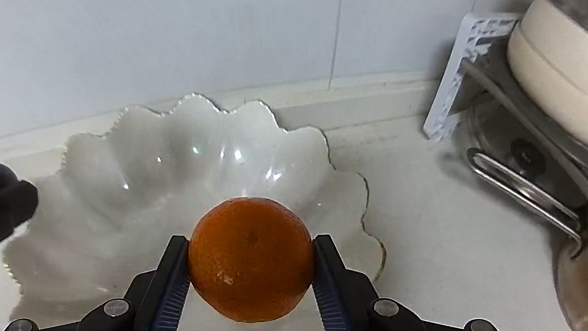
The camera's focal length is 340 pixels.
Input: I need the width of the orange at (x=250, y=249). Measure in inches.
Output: 1.6in.
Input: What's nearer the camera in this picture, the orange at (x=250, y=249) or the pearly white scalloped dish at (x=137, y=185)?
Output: The orange.
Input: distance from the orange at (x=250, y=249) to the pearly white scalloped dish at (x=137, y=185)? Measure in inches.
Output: 9.5in.
